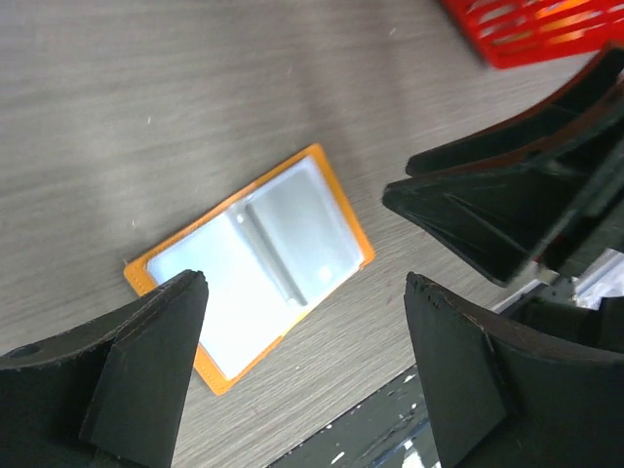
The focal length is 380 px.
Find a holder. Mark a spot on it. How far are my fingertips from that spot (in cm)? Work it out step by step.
Where the fingertips would meet: pixel (304, 283), depth ≈ 14.9 cm
Holder: pixel (253, 263), depth ≈ 26.1 cm
Ahead = object depth - fingertip depth = 26.1 - 14.9 = 11.2 cm
Right of the fingertips ≈ -3.7 cm
Down from the fingertips ≈ 0.1 cm
Straight-line distance = √(ahead² + right² + down²) = √(11.2² + (-3.7)² + 0.1²) = 11.8 cm
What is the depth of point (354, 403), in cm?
31.7
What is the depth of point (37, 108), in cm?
19.8
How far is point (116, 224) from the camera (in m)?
0.219
